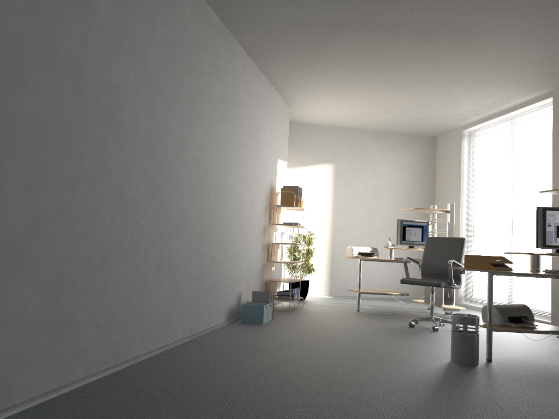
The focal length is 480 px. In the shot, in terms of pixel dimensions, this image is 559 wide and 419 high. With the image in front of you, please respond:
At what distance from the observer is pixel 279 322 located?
533 centimetres

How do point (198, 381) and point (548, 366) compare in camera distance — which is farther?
point (548, 366)

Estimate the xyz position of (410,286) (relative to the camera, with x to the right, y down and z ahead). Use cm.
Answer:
(234, 138, 867)

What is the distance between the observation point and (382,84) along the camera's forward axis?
628 cm

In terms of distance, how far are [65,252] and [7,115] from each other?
31.1 inches

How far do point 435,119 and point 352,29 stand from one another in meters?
3.57

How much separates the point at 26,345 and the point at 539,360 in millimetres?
3837

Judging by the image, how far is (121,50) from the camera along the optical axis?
308 cm

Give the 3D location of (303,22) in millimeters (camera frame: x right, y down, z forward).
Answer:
(233, -1794, 4644)

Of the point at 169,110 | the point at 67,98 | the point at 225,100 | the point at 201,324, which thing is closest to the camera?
the point at 67,98

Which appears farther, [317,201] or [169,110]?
[317,201]

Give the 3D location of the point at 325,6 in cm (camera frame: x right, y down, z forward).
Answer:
(41, -181, 431)

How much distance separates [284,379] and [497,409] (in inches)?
48.6

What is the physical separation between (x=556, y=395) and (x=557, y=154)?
399 centimetres

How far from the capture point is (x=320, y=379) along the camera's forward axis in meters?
3.11

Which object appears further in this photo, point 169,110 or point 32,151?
point 169,110

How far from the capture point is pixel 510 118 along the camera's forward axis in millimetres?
7224

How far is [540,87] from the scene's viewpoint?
19.9ft

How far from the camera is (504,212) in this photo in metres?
7.27

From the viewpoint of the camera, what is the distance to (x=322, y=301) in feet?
24.8

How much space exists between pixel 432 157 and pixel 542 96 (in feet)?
8.72

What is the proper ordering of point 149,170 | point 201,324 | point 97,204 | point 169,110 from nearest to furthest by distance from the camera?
1. point 97,204
2. point 149,170
3. point 169,110
4. point 201,324

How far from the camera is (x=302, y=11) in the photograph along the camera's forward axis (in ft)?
14.5
